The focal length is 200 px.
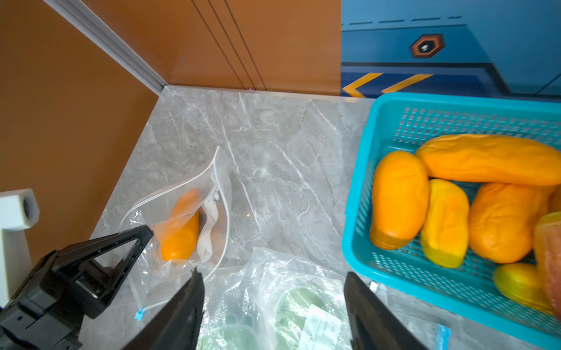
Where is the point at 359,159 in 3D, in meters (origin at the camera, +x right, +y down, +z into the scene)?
(0.129, -0.017, 0.298)

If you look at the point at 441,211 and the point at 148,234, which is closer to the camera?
the point at 148,234

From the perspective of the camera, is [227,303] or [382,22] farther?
[227,303]

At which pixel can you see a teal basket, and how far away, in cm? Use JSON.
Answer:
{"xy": [358, 218], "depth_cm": 30.2}

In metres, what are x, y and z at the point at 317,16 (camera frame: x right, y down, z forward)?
(0.072, -0.242, 0.330)

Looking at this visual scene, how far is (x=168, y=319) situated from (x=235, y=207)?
0.390 meters

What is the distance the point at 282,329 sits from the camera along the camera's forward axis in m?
0.348

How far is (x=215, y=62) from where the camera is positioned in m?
0.513

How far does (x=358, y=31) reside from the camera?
331 mm

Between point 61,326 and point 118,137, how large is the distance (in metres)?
0.576

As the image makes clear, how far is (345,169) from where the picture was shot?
15.91 inches

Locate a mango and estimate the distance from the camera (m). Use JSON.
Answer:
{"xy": [181, 233], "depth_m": 0.384}

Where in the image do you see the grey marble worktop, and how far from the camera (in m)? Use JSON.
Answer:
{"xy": [273, 136], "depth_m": 0.482}

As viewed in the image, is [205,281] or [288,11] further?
[205,281]

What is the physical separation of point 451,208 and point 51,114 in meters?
0.842

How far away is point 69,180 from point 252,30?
0.595m

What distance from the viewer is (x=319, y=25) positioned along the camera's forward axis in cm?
34.3

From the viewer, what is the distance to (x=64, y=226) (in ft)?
1.744

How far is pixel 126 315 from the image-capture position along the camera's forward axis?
449 mm

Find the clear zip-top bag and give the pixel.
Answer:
(223,187)

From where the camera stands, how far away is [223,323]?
0.361 metres
